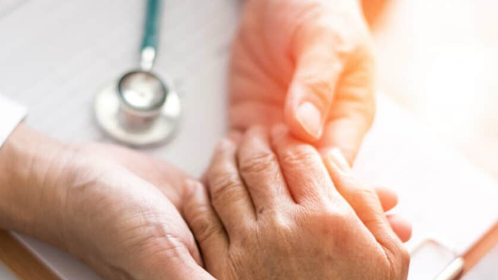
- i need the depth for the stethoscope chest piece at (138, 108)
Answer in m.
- 0.493 metres
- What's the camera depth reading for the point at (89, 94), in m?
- 0.511 metres
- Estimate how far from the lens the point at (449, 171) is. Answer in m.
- 0.505 metres
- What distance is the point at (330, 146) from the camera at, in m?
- 0.486 metres
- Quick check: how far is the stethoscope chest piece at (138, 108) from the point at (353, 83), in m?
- 0.114 metres
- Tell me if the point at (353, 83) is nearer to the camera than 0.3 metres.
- no
